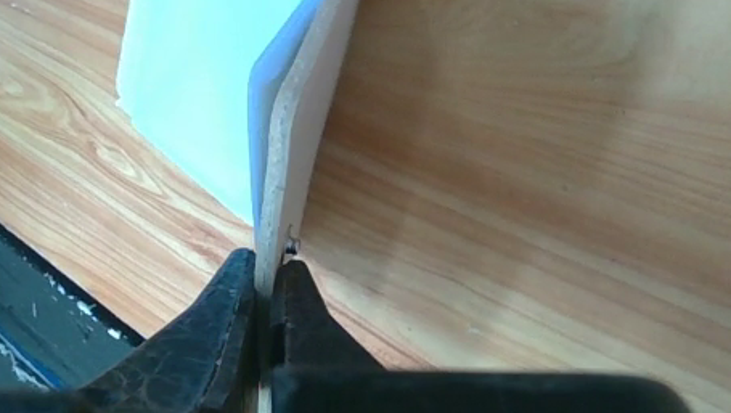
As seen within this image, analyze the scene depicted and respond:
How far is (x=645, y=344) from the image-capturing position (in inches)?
6.23

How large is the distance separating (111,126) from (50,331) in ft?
0.461

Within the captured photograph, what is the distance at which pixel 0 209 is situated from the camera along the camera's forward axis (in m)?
0.331

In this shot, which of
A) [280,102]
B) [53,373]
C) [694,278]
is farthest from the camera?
[53,373]

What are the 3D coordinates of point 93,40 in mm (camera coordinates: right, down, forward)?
(-100, -61, 244)

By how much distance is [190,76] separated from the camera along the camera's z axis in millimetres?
203

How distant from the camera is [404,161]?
18.0cm

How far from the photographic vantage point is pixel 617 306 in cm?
15.9

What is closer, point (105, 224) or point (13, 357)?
point (105, 224)

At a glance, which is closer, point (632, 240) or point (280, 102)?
point (280, 102)

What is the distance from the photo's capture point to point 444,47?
0.164m

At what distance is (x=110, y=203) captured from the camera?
0.269 m

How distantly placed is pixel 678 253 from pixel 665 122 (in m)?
0.027

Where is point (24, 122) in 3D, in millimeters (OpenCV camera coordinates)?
(-151, -37, 291)

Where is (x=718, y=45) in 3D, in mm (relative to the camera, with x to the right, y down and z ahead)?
(65, -30, 132)

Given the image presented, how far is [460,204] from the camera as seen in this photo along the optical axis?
17.5cm

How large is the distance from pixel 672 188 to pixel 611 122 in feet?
0.058

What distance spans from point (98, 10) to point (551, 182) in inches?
6.71

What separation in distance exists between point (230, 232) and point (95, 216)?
0.083 meters

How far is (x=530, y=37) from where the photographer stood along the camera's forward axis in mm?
152

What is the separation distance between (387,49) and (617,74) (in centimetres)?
5.5

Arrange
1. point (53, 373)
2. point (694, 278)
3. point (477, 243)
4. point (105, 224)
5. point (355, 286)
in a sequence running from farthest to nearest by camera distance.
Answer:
point (53, 373)
point (105, 224)
point (355, 286)
point (477, 243)
point (694, 278)
